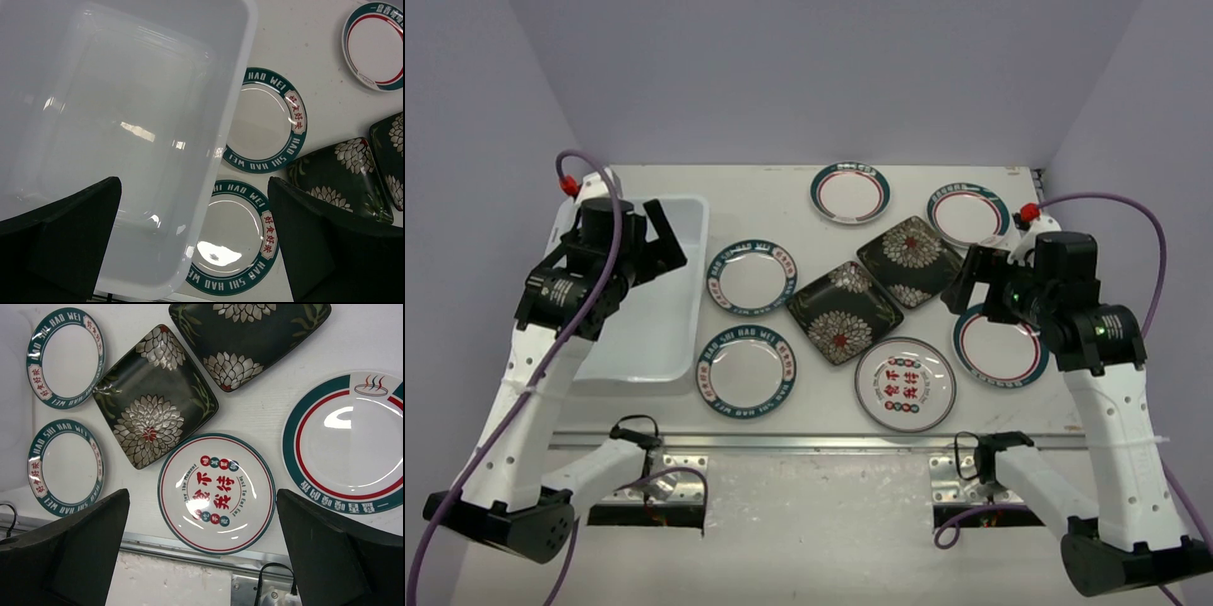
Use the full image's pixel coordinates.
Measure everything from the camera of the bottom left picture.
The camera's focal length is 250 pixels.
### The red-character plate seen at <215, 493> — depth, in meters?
0.417 m

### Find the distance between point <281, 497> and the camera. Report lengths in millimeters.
139 mm

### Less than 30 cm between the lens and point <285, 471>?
no

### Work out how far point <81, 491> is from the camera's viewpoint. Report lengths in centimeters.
50.5 cm

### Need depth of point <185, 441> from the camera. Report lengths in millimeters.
421 mm

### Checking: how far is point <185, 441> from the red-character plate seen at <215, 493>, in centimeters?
10.2 cm

